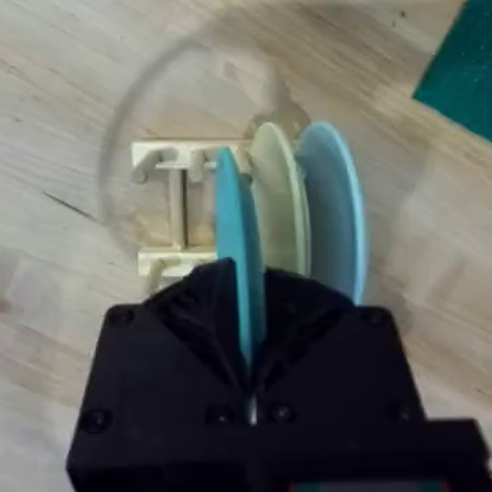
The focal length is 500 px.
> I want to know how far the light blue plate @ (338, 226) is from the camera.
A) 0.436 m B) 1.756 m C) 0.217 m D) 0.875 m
C
